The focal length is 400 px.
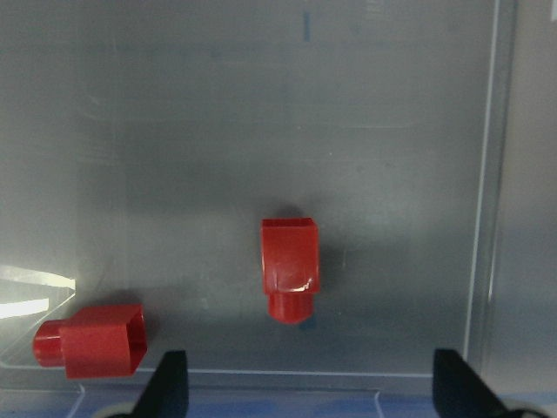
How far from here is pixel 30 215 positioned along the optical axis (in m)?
0.246

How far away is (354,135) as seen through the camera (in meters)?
0.247

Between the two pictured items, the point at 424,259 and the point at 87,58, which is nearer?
the point at 87,58

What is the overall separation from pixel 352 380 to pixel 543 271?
144 millimetres

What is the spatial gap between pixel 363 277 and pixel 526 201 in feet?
0.375

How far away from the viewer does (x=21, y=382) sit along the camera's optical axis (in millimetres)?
258

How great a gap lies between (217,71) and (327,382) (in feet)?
0.687

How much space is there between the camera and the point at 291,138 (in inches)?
9.69

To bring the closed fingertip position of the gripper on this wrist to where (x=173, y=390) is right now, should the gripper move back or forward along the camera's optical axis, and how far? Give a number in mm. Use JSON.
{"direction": "back", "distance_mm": 33}

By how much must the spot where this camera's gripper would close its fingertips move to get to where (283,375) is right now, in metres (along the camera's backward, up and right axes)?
(-0.103, -0.051, -0.011)

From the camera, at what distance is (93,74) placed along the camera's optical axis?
0.237 metres

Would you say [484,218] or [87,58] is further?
[484,218]

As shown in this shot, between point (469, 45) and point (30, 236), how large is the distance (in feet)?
0.956

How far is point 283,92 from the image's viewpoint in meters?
0.243

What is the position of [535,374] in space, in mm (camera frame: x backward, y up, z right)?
(-269, -112, 171)

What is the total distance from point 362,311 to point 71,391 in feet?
0.640

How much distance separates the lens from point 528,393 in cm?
27.0

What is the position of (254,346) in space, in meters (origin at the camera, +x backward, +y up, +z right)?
(-0.261, -0.089, -0.018)

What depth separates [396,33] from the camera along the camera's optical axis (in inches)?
9.46

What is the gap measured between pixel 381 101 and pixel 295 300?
13.0 cm

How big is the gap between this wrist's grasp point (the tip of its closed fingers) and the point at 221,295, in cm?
10.8

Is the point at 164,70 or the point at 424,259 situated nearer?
the point at 164,70

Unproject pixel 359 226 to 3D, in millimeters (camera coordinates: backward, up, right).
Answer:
(-254, -12, 49)

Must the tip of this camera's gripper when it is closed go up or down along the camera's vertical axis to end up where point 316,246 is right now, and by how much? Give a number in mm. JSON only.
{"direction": "up", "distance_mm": 38}

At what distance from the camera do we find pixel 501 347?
267mm
